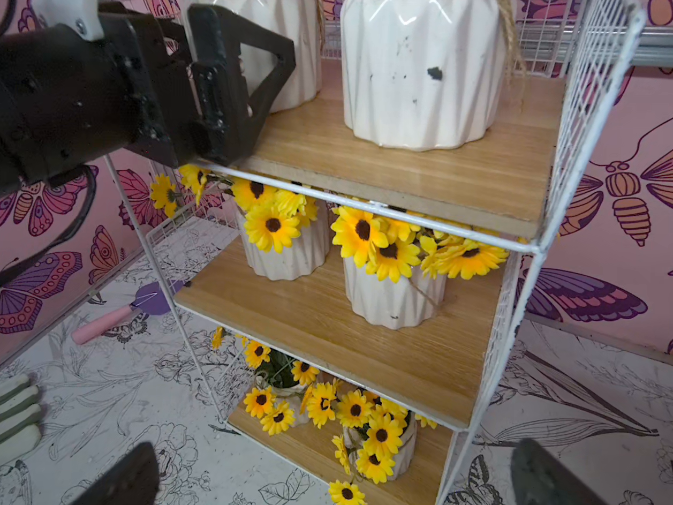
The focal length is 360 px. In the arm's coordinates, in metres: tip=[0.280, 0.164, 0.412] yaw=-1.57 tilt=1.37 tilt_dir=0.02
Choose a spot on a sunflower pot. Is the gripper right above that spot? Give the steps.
Sunflower pot: at (423, 47)
Going straight down, the gripper lands: below the picture
Gap right in the picture ≈ 0.045 m
Gap up in the picture ≈ 0.143 m
Picture right, in the arm's axes = (cos(yaw), sin(yaw)) = (cos(-1.57), sin(-1.57)) = (0.001, -1.000)
Picture up, in the arm's axes = (-sin(yaw), cos(yaw)) = (1.000, 0.001)
Move = gap right * picture right + gap up * picture up = 0.045 * (0.001, -1.000) + 0.143 * (1.000, 0.001) = (0.143, -0.045) m
Goal = tip + move = (0.280, 0.164) + (0.143, -0.045) = (0.423, 0.119) m
Length of the move = sqrt(0.143^2 + (-0.045)^2) = 0.150 m
Lined up (within 0.02 m)? 0.150 >= 0.02, so no
